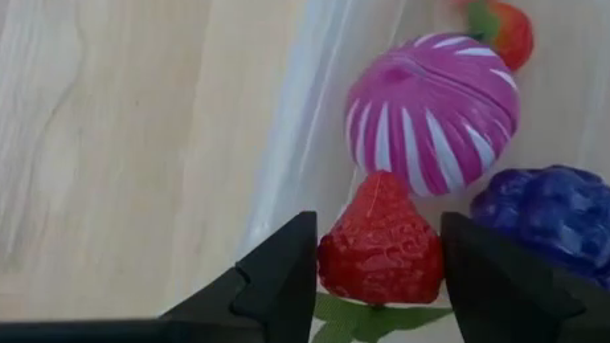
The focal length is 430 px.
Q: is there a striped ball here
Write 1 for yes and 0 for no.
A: 1
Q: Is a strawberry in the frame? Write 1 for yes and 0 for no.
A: 1
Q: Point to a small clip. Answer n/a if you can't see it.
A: n/a
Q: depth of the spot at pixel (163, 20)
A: approximately 18.4 cm
